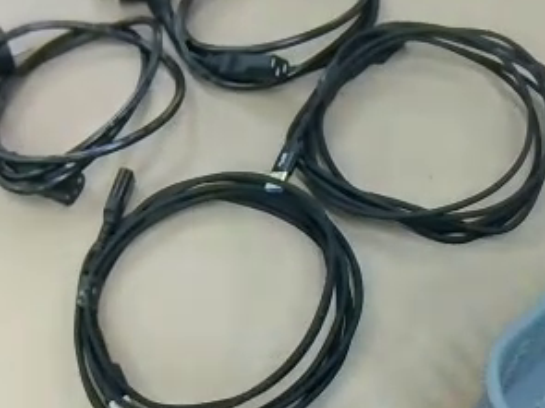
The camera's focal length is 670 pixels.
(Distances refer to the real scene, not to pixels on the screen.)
A straight line from pixel [466, 52] to pixel [111, 180] would be 25.6 cm long.
From the look of it, pixel [466, 52] is 44.1 cm from the camera.
Pixel [111, 180] sits 43.8 cm from the camera.
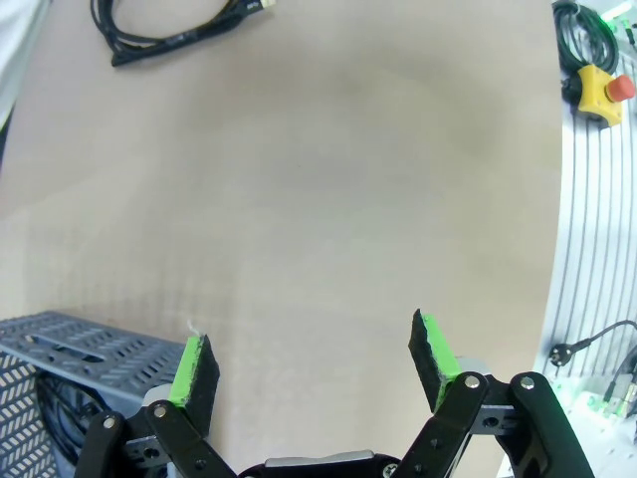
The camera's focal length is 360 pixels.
A straight line from pixel [49, 341] to the yellow stop button at [595, 89] would be 70.7 cm long.
From the look of it, pixel [601, 385] is 43.7 cm from the camera.
The yellow stop button at [595, 89] sits 38.5 cm from the camera.
